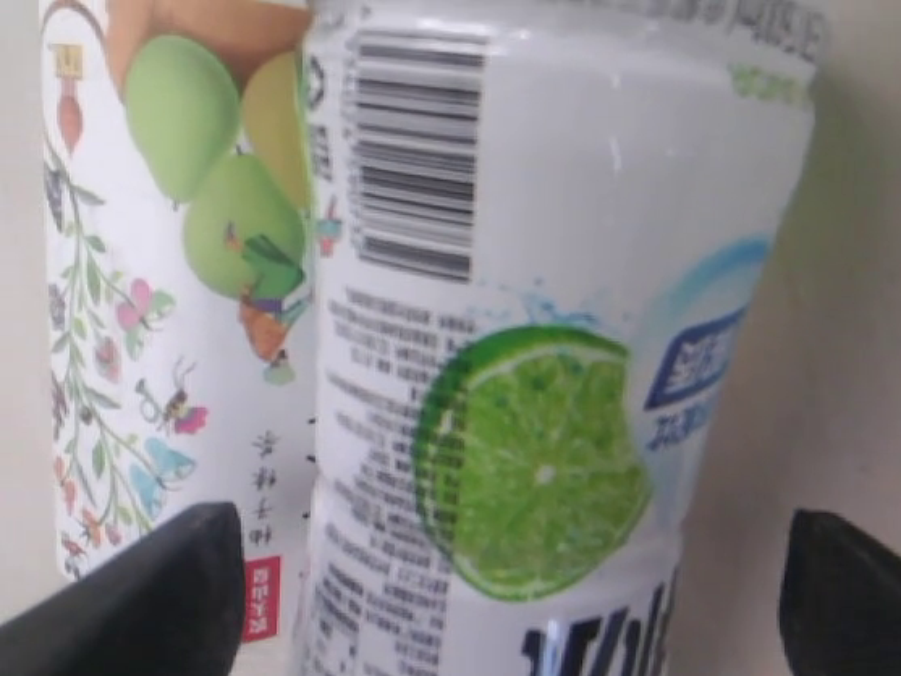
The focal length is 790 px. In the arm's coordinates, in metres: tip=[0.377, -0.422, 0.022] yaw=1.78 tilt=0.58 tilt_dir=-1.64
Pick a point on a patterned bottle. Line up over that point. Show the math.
Patterned bottle: at (144, 275)
Spot straight below the gripper: (525, 564)
Error right in the picture ≈ -0.062 m
Error up in the picture ≈ 0.042 m
Picture right, in the arm's axes = (cos(yaw), sin(yaw)) = (cos(1.78), sin(1.78)) = (-0.208, 0.978)
Picture up, in the arm's axes = (-sin(yaw), cos(yaw)) = (-0.978, -0.208)
Move = error right × picture right + error up × picture up = -0.062 × (-0.208, 0.978) + 0.042 × (-0.978, -0.208) = (-0.028, -0.069) m
Goal = tip + move = (0.377, -0.422) + (-0.028, -0.069) = (0.349, -0.491) m
Length of the move = √((-0.028)² + (-0.069)²) = 0.074 m
Lined up already (within 0.02 m)? 0.074 ≥ 0.02, so no
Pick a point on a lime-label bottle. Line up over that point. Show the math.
Lime-label bottle: at (534, 471)
Spot straight below the gripper: (525, 564)
Error right in the picture ≈ 0.011 m
Error up in the picture ≈ 0.022 m
Picture right, in the arm's axes = (cos(yaw), sin(yaw)) = (cos(1.78), sin(1.78)) = (-0.208, 0.978)
Picture up, in the arm's axes = (-sin(yaw), cos(yaw)) = (-0.978, -0.208)
Move = error right × picture right + error up × picture up = 0.011 × (-0.208, 0.978) + 0.022 × (-0.978, -0.208) = (-0.024, 0.006) m
Goal = tip + move = (0.377, -0.422) + (-0.024, 0.006) = (0.353, -0.416) m
Length of the move = √((-0.024)² + 0.006²) = 0.025 m
Lined up already (within 0.02 m)? 0.025 ≥ 0.02, so no
